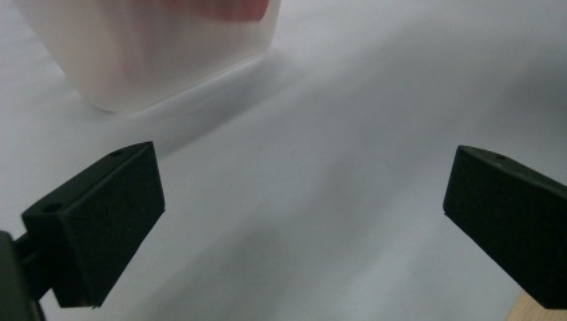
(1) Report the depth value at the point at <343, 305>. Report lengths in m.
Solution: 0.128m
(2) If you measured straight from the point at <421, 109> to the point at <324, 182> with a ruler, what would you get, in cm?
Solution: 9.9cm
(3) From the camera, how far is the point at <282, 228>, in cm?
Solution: 14.4cm
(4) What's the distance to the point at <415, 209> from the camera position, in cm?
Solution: 15.9cm
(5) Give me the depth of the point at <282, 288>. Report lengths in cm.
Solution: 12.9cm
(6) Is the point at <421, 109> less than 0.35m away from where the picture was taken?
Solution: yes
